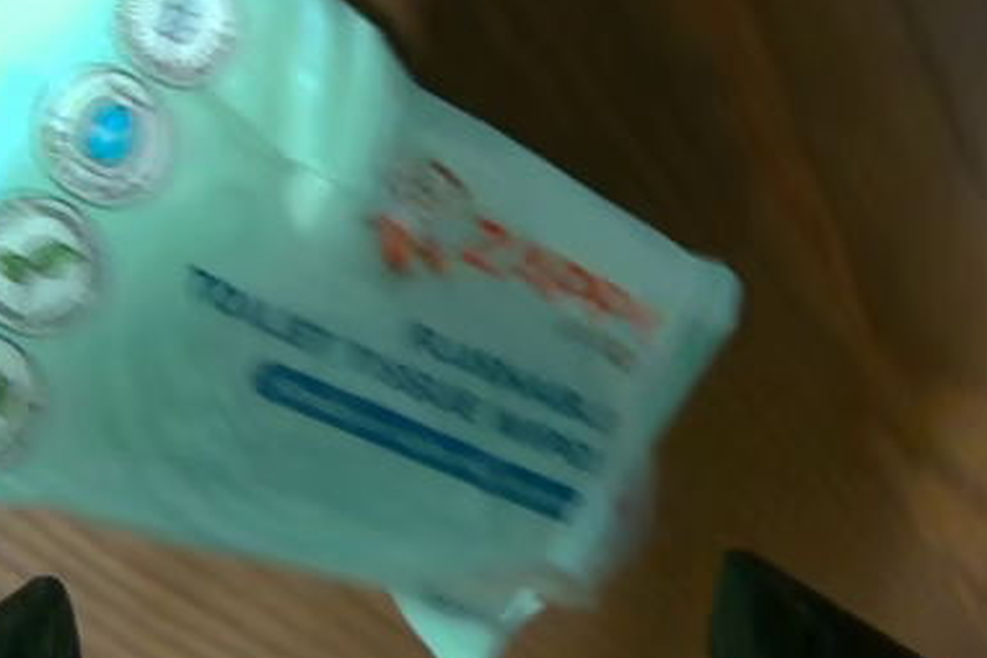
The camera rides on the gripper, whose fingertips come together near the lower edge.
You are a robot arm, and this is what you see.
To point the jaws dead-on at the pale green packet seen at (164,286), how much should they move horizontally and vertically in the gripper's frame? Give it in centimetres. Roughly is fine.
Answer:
Left: 2cm; up: 4cm.
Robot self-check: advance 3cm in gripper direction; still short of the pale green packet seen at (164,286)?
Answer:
Nope.
